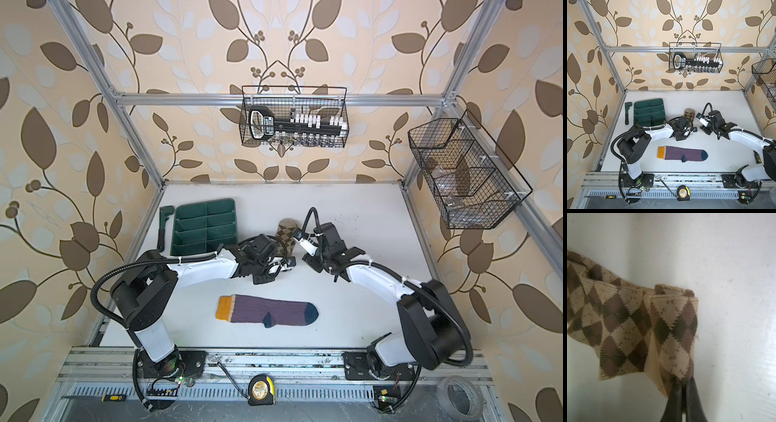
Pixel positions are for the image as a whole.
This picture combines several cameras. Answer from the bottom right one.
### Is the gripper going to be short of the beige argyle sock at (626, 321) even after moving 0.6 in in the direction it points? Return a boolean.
True

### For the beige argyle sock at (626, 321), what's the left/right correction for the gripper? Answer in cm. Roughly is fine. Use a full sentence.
The left/right gap between the gripper fingers and the beige argyle sock at (626, 321) measures 5 cm left.

